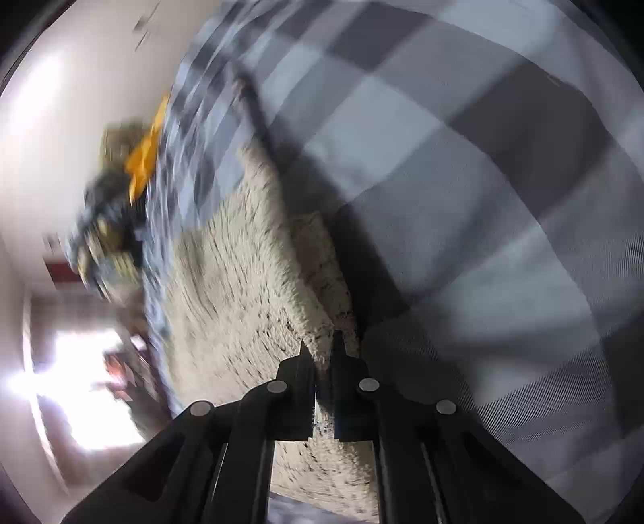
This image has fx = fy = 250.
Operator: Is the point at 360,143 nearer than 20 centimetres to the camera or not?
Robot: Yes.
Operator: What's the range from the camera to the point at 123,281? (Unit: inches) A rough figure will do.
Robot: 55 inches.
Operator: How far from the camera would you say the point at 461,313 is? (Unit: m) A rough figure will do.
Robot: 0.09 metres.
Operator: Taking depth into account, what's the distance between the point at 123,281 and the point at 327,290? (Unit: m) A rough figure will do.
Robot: 1.94 metres.
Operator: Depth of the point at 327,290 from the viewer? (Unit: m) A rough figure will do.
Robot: 0.13 metres.
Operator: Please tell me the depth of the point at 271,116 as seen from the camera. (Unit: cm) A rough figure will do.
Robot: 18 centimetres.
